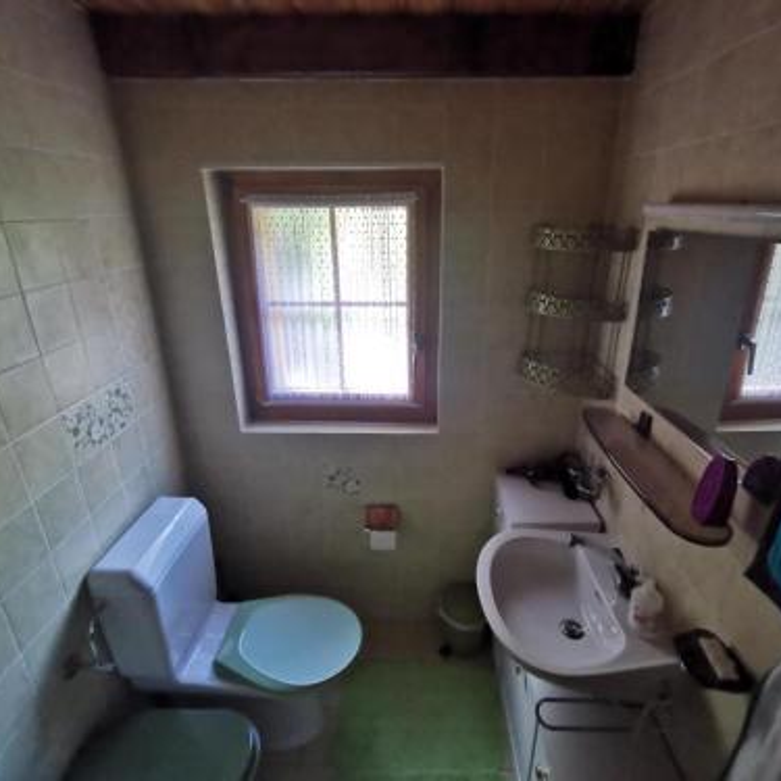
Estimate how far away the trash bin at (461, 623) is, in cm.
203.7
